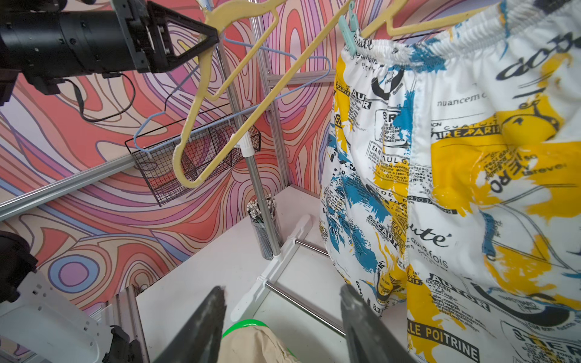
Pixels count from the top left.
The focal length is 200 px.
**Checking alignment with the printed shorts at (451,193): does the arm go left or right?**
Right

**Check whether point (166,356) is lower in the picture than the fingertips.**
Yes

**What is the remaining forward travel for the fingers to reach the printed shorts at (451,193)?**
113 mm

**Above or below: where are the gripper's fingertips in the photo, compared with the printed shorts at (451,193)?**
Below

